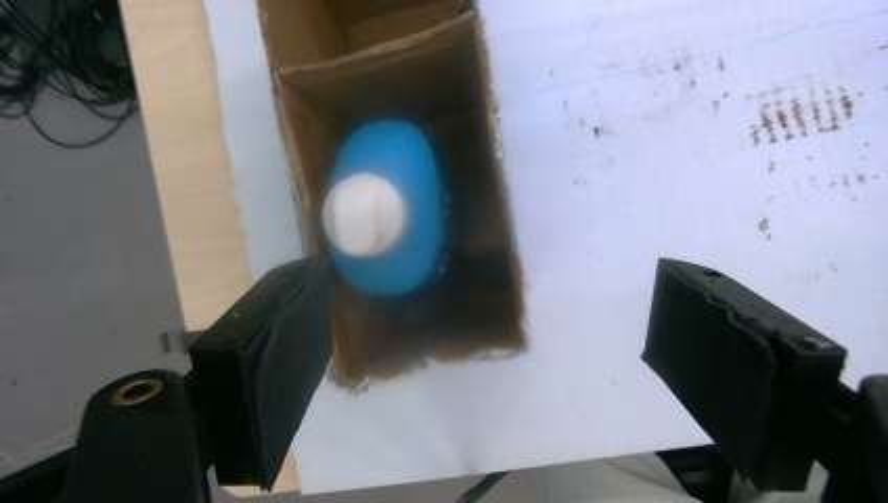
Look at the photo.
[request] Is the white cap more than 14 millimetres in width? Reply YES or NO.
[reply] YES.
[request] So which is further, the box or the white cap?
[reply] The box.
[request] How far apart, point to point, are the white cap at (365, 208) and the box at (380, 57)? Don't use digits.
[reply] Eighty-one millimetres.
